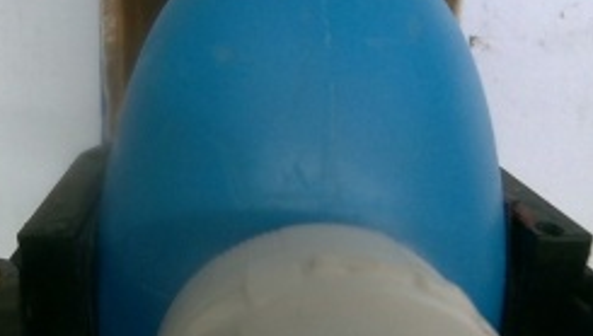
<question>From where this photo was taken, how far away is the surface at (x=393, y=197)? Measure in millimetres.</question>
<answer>70 millimetres</answer>
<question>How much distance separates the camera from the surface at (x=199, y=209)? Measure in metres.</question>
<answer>0.068 metres</answer>
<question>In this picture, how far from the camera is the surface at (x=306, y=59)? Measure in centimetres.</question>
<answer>7.3 centimetres</answer>
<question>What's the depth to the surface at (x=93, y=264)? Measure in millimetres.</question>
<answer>75 millimetres</answer>
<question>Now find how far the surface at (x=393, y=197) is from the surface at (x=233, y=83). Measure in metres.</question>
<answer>0.026 metres</answer>
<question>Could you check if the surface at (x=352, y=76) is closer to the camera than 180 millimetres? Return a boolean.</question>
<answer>true</answer>
